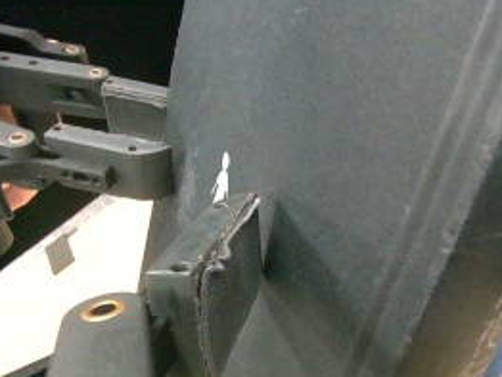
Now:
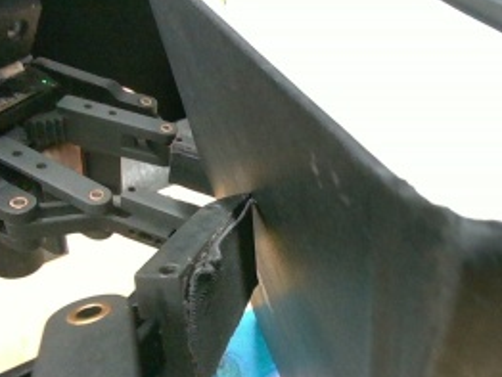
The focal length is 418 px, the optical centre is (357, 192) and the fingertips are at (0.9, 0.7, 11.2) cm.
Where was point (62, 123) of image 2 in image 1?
out of view
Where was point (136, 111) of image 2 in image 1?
[61, 59]
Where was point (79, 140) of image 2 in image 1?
[6, 99]
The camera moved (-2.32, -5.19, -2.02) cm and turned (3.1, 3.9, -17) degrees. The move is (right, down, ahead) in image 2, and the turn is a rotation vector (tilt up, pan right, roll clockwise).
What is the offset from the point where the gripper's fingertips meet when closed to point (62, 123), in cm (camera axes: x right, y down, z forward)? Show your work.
In image 1: out of view, so can't triangulate
Depth ≈ 17.9 cm
Right of the camera ≈ -12.8 cm
Down from the camera ≈ -3.0 cm
From the fingertips = (right, down, depth) - fingertips = (-12.8, -3.0, 17.9) - (0.9, 0.7, 11.2) = (-13.7, -3.7, 6.7) cm
Is that point where the fingertips would close? no
